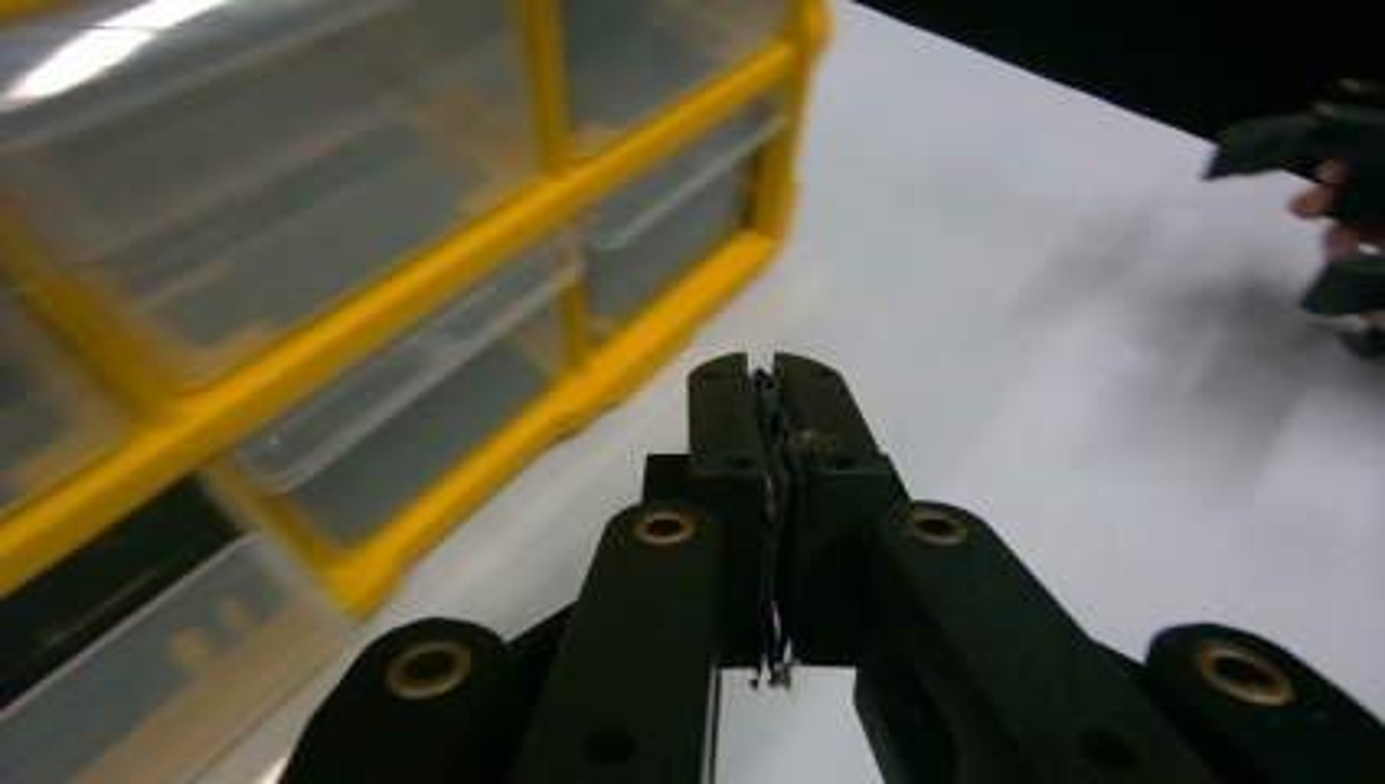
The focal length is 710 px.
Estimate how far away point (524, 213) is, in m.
0.206
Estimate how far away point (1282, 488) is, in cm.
30.7
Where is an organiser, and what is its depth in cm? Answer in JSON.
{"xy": [347, 445], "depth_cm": 18.8}
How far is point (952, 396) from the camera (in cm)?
32.4
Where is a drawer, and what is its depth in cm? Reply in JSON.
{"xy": [648, 47], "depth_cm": 21.6}
